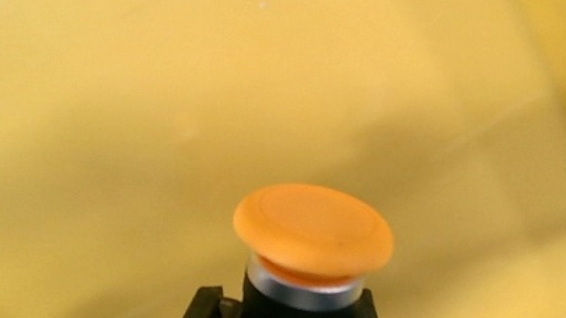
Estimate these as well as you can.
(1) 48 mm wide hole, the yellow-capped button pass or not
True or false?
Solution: true
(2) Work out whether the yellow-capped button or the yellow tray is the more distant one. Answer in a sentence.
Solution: From the camera's viewpoint, the farther of the yellow-capped button and the yellow tray is the yellow tray.
